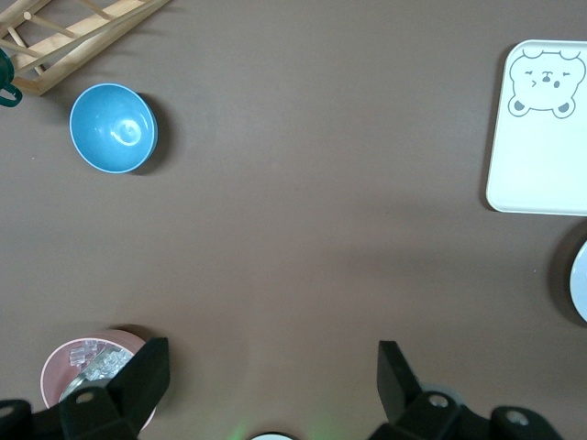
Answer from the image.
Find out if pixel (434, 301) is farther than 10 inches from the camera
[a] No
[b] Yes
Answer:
b
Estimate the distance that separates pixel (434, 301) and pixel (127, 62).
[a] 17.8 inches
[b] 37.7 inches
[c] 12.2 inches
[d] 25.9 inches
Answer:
d
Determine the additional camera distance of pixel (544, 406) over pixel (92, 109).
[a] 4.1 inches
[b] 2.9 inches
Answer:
a
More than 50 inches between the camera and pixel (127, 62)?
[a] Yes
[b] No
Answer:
b
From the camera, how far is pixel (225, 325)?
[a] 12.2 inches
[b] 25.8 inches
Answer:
b
